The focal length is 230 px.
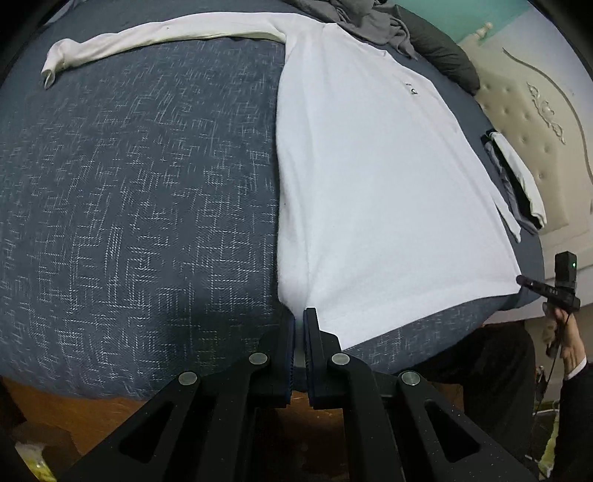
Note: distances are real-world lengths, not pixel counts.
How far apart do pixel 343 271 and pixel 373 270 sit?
0.094 feet

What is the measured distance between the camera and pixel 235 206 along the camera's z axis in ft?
0.545

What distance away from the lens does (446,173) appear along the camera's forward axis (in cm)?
28.0

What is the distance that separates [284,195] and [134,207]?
115mm

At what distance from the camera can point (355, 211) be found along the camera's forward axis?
0.177m

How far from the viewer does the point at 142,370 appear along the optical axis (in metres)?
0.108

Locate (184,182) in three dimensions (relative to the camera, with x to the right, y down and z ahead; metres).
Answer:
(-0.086, -0.053, 0.154)

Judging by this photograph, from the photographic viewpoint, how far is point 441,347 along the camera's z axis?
0.219 meters

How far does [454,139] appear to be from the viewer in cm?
36.3

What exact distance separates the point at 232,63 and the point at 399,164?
0.785 feet

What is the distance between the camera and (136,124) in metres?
0.143

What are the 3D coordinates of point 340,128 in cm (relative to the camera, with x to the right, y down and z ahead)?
(4.5, -12.7, 20.8)

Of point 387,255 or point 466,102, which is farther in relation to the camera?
point 466,102

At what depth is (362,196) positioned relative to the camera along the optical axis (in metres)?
0.187

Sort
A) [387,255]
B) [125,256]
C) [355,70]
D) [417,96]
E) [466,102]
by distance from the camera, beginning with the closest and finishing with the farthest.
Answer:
[125,256] < [387,255] < [355,70] < [417,96] < [466,102]

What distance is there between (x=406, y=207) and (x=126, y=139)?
10.69 inches

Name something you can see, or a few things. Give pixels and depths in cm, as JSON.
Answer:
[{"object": "blue bedspread", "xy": [140, 192], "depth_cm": 13.6}]

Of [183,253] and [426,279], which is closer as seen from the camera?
[183,253]
